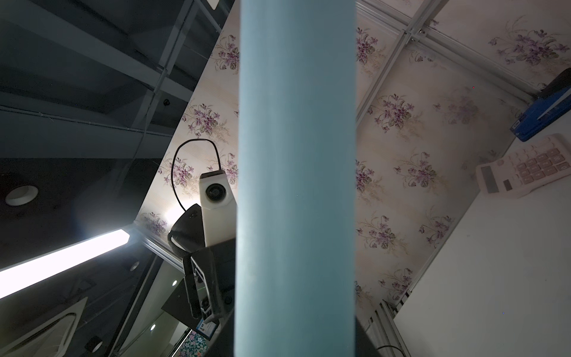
Q1. Depth of the surface at (364, 126) from the viewer?
A1. It's about 67.4 centimetres away.

Q2. The surface at (432, 254) or the surface at (514, 34): which one is farther away from the camera?
A2. I'd go with the surface at (432, 254).

Q3. Give the depth of the surface at (481, 75) relative to the camera.
A3. Somewhere near 59.3 centimetres.

Q4. How far is it from the surface at (427, 274) over to the surface at (514, 34)?
A4. Best guess: 60.9 centimetres.

Q5. Compare the surface at (365, 245) with the surface at (427, 274): which one is closer to the camera?
A5. The surface at (427, 274) is closest.

Q6. How far does the surface at (495, 77) lie from the point of view of this shot?
A6. Its depth is about 58.2 centimetres.

Q7. distance from the surface at (495, 77) to the surface at (432, 254)?
A7. Straight line: 53.2 centimetres.

Q8. What is the Euclidean distance between the surface at (364, 126) and the surface at (365, 245)?
A8. About 38.1 centimetres.

